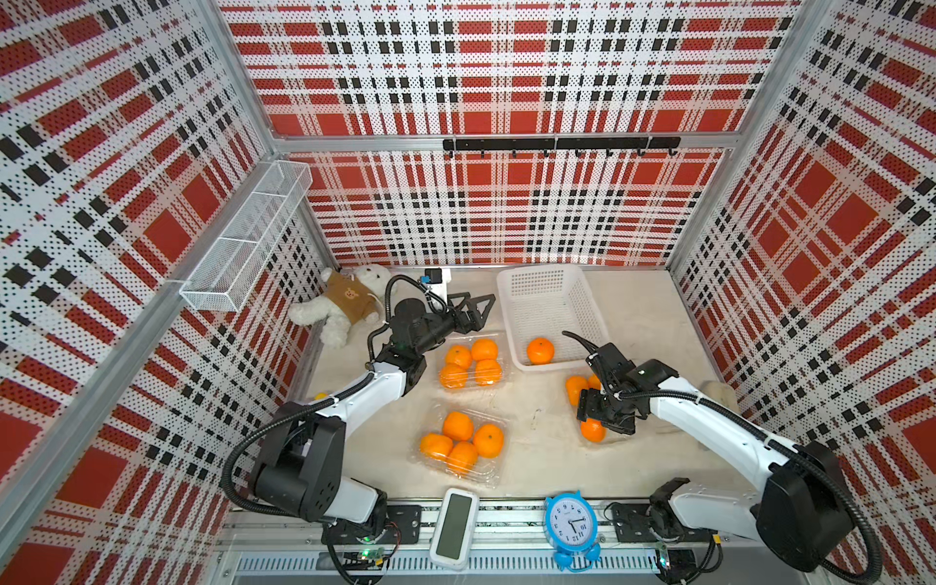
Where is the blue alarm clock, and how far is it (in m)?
(572, 520), 0.729 m
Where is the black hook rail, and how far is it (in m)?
(481, 145), 0.893 m
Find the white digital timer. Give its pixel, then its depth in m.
(452, 538), 0.695 m
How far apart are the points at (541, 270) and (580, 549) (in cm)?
70.1
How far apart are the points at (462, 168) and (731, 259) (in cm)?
78.4
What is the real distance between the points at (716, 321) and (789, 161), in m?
0.45
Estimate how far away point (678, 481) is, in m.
0.67
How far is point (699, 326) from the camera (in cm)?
113.2
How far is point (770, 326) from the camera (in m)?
0.85
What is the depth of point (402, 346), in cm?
67.2
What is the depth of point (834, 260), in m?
0.69
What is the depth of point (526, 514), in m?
0.78
